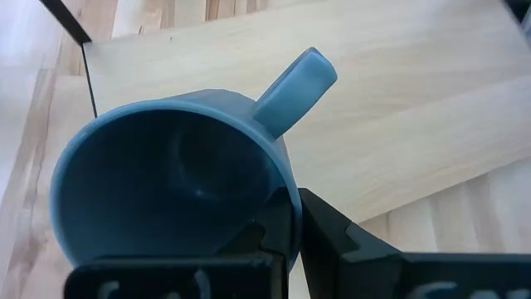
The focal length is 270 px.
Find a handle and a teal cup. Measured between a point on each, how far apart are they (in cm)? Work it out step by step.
Handle: at (307, 79), depth ~ 9.0 cm
Teal cup: at (172, 169), depth ~ 14.0 cm
Offset across the image ~ 7.1 cm
Depth offset = 14.0 - 9.0 = 5.0 cm
Total distance = sqrt(offset across the image**2 + depth offset**2) = sqrt(7.1**2 + 5.0**2) = 8.7 cm
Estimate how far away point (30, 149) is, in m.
0.222
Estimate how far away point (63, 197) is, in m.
0.089
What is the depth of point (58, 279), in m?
0.201
